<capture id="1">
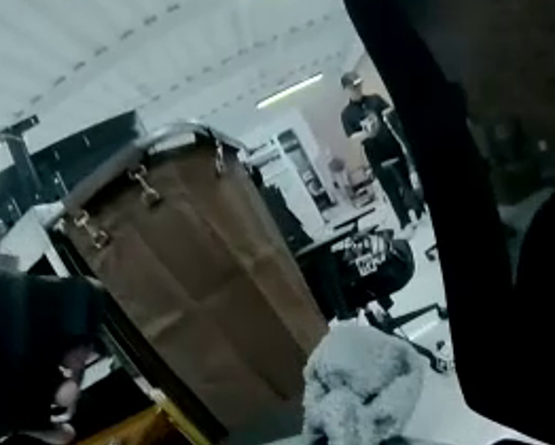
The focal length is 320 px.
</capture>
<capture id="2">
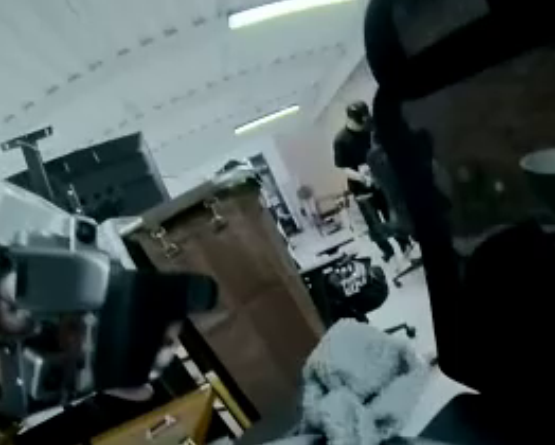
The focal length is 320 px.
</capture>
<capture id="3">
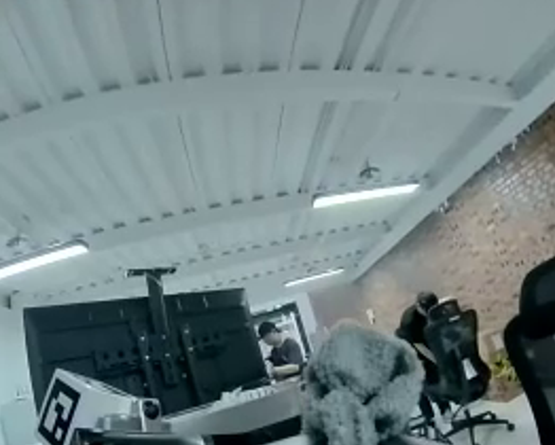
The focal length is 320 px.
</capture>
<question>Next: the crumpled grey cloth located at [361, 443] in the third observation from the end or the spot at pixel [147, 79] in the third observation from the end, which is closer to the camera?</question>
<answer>crumpled grey cloth located at [361, 443] in the third observation from the end</answer>
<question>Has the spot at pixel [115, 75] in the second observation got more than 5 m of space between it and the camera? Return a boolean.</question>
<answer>false</answer>
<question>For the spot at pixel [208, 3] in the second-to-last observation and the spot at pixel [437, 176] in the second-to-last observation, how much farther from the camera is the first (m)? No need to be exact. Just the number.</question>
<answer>2.2</answer>
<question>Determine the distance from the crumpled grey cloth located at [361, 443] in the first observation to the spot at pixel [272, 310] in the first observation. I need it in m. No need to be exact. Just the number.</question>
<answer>0.5</answer>
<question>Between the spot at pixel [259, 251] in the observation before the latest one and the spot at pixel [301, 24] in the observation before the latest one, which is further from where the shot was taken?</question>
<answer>spot at pixel [301, 24] in the observation before the latest one</answer>
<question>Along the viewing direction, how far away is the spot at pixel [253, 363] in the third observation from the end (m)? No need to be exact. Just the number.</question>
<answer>0.6</answer>
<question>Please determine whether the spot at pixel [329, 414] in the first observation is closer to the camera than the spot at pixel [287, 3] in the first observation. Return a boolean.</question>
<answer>true</answer>
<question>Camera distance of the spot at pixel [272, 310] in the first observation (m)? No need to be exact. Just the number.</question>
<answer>0.6</answer>
